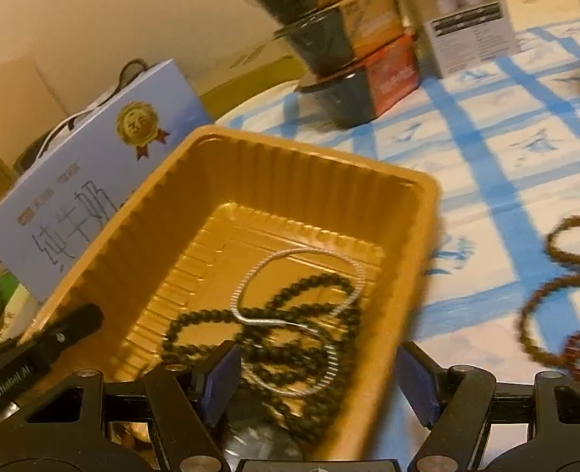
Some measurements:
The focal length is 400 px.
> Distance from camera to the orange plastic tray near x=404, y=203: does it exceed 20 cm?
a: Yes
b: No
a: Yes
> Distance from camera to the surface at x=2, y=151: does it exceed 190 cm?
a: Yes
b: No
b: No
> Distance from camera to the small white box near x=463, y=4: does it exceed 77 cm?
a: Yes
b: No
b: No
